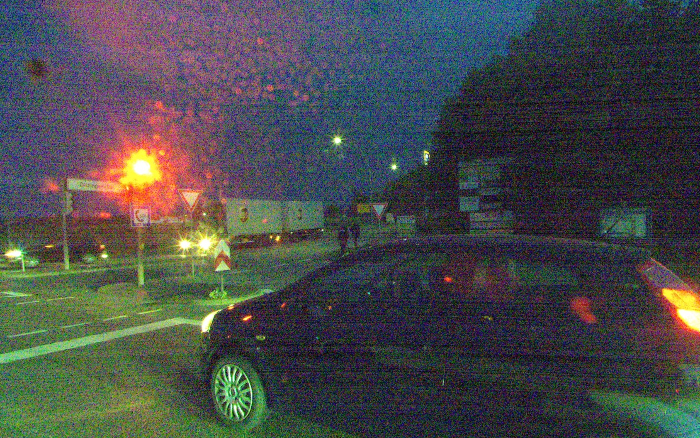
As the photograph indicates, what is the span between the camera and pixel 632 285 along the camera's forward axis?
194 cm

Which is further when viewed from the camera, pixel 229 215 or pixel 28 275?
pixel 229 215

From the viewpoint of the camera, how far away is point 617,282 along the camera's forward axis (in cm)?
199

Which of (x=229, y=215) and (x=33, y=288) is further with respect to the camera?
(x=229, y=215)

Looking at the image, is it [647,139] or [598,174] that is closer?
[598,174]

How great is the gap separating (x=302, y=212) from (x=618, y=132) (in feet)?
93.2

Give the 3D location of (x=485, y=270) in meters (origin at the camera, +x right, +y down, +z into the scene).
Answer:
(0.81, 0.30, 2.43)

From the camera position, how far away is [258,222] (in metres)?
34.6

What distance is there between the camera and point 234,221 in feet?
104

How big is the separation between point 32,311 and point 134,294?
237 cm

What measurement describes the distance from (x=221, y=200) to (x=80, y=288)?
789 inches

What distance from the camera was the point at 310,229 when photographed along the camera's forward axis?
44.9 metres

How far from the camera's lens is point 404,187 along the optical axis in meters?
53.5

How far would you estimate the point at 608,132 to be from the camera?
20.5 meters

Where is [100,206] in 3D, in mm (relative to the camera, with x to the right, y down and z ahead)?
(-6943, -340, 11258)

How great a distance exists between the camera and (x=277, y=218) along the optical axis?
37.1 metres

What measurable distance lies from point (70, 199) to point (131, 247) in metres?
16.5

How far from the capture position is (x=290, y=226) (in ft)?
129

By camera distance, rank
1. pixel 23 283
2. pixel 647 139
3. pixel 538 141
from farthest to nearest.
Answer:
pixel 647 139
pixel 538 141
pixel 23 283

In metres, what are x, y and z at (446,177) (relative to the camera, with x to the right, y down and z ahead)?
(6.20, -2.58, 26.46)

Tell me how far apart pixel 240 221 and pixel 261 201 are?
3443mm

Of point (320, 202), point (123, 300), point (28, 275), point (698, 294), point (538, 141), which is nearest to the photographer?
point (698, 294)

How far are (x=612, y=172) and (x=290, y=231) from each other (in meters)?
27.9
